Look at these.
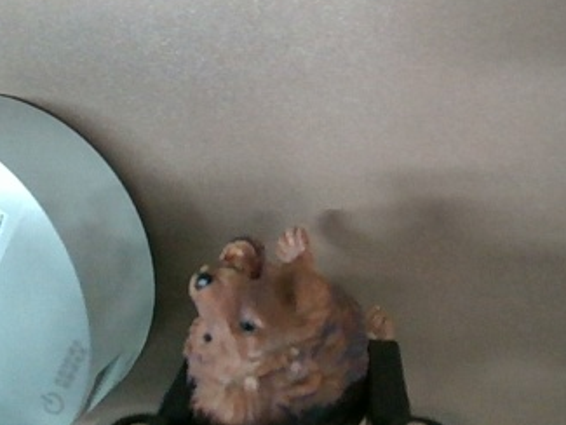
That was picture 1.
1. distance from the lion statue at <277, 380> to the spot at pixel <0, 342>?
Straight line: 12.4cm.
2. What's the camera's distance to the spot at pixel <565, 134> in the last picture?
The spot at pixel <565, 134> in the last picture sits about 17.3cm away.
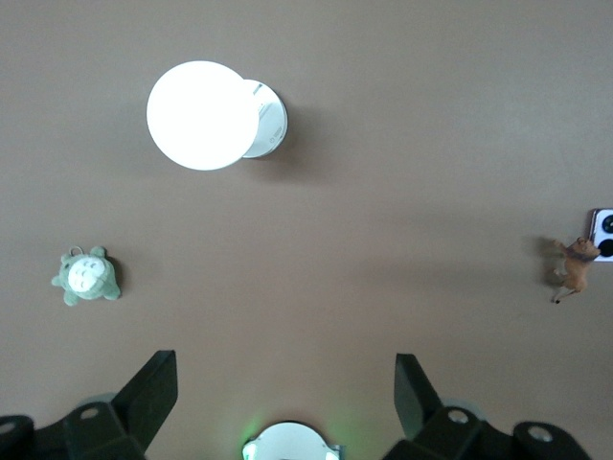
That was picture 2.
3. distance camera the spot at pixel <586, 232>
60.9cm or so.
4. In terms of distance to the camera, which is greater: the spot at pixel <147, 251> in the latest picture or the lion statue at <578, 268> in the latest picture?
The spot at pixel <147, 251> in the latest picture is deeper.
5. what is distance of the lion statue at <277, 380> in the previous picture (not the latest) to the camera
I'd say 11.8cm.
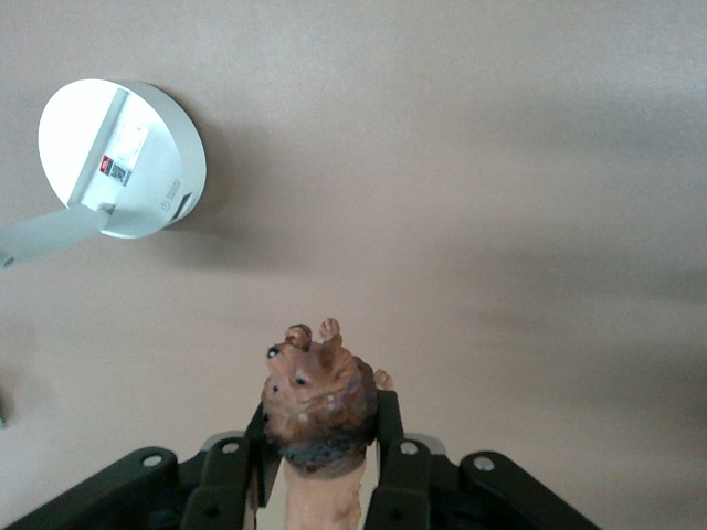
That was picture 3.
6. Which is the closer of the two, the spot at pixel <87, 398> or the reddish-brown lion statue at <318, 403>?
That would be the reddish-brown lion statue at <318, 403>.
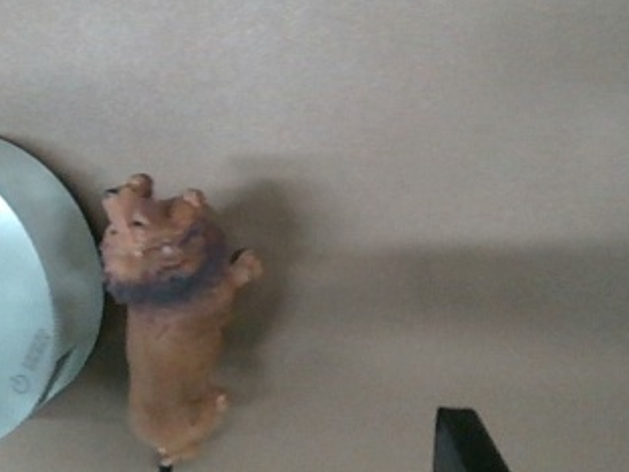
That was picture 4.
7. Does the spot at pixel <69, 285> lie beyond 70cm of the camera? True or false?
False.
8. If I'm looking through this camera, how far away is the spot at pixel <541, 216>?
It's 25.7cm away.
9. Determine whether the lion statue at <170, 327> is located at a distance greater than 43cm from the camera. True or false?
False.
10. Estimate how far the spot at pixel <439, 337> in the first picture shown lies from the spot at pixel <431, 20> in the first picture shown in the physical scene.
My estimate is 9.3cm.
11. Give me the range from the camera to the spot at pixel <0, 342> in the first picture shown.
Somewhere near 21.0cm.
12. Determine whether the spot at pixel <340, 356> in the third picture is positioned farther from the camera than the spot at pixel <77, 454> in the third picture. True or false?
False.
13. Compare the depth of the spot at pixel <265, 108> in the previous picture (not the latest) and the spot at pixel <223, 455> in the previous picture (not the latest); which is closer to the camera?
The spot at pixel <223, 455> in the previous picture (not the latest).
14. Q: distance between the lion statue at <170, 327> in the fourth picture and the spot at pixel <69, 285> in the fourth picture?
Around 6.2cm.
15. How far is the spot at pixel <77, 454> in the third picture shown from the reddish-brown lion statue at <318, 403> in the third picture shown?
About 54.3cm apart.
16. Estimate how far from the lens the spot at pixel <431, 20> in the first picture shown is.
Approximately 17.5cm.
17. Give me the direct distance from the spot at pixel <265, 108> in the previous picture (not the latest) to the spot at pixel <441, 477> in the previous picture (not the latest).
Roughly 28.6cm in a straight line.
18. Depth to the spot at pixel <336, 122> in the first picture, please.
It's roughly 19.2cm from the lens.
